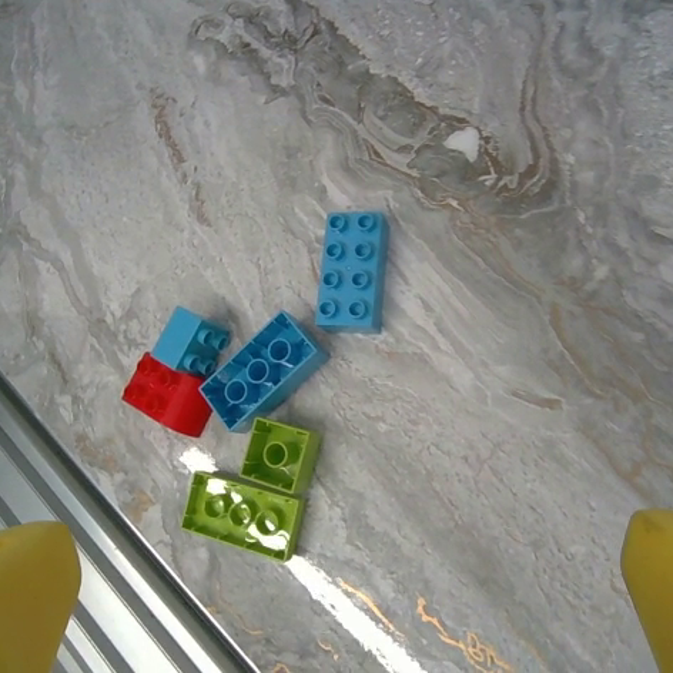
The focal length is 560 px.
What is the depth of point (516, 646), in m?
0.252
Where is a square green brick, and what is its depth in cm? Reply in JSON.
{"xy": [280, 458], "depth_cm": 29.1}
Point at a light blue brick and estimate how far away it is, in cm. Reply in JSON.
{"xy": [350, 295], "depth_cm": 29.4}
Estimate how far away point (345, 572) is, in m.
0.282
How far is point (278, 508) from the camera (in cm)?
29.1
